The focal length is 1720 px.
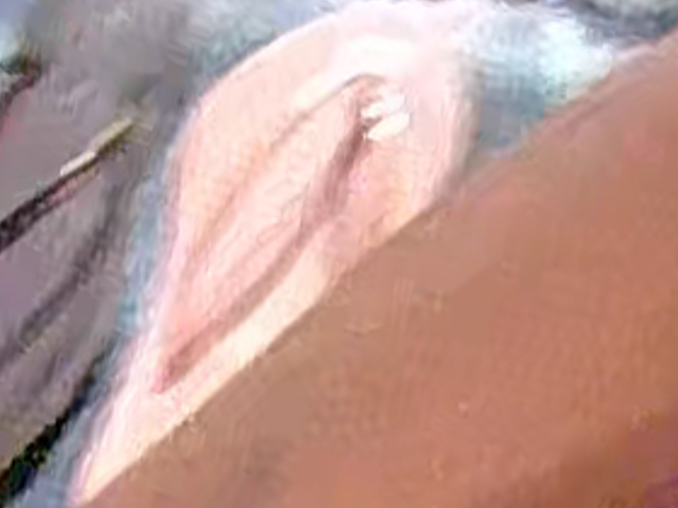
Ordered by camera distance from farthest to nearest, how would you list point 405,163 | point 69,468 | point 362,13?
point 362,13 → point 405,163 → point 69,468

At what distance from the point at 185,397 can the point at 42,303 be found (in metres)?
0.052

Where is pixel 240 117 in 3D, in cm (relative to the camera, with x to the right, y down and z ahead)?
(-3.3, -4.6, 57.9)

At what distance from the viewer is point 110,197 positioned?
55.2 centimetres

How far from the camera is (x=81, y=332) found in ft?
1.692

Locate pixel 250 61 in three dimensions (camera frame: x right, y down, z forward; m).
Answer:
(-0.031, -0.068, 0.605)

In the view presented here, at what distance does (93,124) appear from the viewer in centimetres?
56.9

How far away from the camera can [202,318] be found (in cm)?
53.3

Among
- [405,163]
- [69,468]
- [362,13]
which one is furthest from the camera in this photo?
[362,13]

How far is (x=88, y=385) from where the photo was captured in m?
0.511

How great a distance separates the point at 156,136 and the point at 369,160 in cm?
7.3

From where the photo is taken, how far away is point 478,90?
601mm

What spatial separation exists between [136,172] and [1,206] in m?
0.047

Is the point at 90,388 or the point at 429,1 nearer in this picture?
the point at 90,388

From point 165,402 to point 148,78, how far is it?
0.129 meters

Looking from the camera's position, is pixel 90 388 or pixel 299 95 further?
pixel 299 95

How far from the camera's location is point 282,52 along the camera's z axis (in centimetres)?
61.1

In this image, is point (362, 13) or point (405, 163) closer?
point (405, 163)

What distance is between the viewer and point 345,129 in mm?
564

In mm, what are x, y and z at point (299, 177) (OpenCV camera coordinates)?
(-13, -25, 560)

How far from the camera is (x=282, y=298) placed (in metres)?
0.541

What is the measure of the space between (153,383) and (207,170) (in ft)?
0.274

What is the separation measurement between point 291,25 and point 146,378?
0.167 meters
